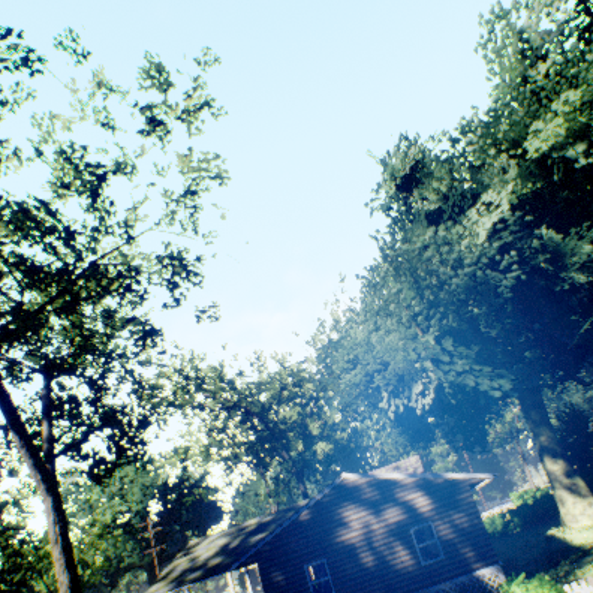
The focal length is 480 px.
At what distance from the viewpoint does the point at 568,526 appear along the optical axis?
2436 centimetres

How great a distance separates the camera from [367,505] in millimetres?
20260

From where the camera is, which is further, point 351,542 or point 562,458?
point 562,458

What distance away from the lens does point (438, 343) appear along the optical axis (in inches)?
1119

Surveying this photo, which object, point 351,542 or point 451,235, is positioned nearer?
point 351,542

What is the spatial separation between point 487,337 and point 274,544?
15.0 meters

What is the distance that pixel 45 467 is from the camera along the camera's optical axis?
16.3m

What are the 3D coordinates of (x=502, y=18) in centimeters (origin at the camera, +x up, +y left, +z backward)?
(1329, -1017, -2414)

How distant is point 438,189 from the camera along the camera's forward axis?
1079 inches

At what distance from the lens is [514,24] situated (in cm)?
2430

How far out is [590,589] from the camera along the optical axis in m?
9.42

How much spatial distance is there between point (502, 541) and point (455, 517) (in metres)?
19.9

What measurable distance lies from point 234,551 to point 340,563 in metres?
5.66

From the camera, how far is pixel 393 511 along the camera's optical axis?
1982 centimetres

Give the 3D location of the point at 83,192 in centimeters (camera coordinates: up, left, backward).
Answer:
(307, 649, -1681)

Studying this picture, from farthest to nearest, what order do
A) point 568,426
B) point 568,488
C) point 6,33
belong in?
point 568,426 > point 568,488 > point 6,33

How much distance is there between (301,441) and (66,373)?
23.0m

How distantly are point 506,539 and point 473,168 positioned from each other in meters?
27.7

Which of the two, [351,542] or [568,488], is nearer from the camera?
[351,542]

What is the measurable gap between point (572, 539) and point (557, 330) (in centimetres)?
1133

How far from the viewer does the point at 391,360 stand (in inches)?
1049

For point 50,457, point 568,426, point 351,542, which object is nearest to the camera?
point 50,457

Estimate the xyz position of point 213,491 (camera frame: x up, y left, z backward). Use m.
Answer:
(-19.15, 7.87, -45.96)
